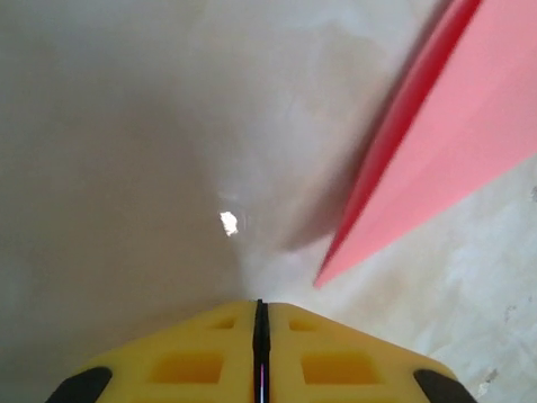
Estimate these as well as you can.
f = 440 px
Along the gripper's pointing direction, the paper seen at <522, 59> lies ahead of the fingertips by 5 centimetres.
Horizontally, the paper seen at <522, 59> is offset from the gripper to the right.
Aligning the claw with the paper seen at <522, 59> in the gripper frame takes 7 centimetres to the right and 4 centimetres up.
